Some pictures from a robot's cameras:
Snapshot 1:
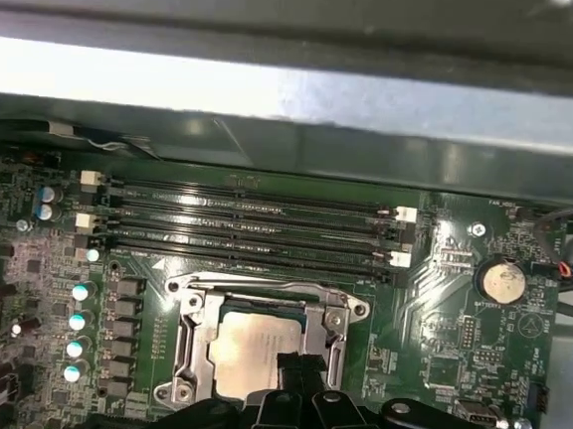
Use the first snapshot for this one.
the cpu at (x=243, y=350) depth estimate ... 19 cm
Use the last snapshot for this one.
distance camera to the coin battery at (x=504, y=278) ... 19 cm
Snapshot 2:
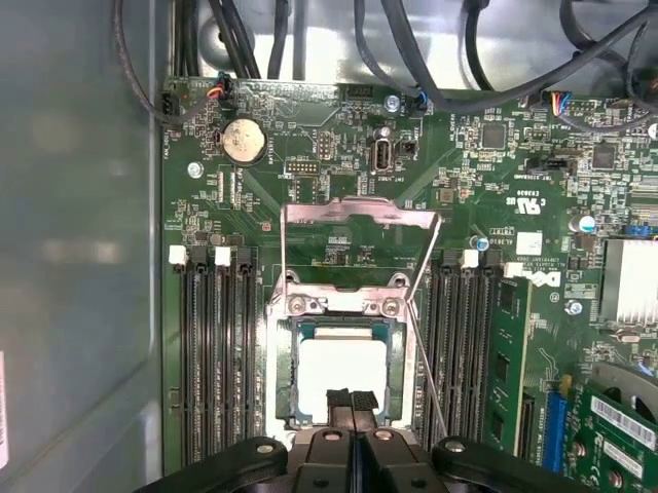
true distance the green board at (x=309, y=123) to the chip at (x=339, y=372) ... 12 cm
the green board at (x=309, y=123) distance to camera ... 20 cm
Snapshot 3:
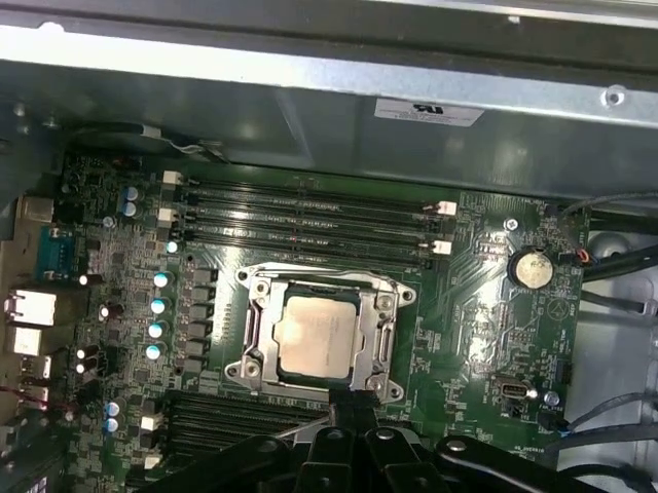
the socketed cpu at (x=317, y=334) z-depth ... 23 cm
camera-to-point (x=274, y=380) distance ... 23 cm
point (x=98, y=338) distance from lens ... 24 cm
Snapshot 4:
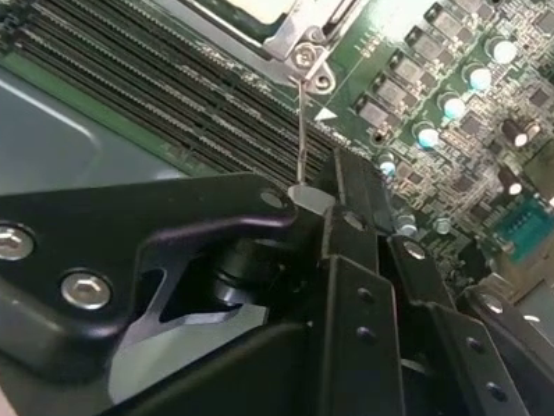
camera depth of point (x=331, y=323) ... 8 cm
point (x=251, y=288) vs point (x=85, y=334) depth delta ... 4 cm
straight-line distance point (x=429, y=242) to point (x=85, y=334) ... 20 cm
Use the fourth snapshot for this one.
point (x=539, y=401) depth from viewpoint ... 10 cm
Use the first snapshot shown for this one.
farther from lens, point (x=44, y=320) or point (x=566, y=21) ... point (x=44, y=320)
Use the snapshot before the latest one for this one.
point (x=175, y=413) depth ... 24 cm
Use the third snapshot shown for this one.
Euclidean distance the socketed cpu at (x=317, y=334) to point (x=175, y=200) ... 11 cm
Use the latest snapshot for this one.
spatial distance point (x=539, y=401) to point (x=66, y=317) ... 8 cm
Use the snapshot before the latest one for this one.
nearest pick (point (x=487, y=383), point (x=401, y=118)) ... point (x=401, y=118)
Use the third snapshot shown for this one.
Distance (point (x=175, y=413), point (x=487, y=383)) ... 18 cm
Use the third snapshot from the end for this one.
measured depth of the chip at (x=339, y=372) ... 20 cm
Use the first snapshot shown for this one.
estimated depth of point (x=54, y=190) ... 20 cm
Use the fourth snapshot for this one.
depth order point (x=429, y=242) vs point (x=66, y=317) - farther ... point (x=429, y=242)
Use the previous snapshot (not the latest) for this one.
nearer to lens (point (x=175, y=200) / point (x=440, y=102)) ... point (x=440, y=102)
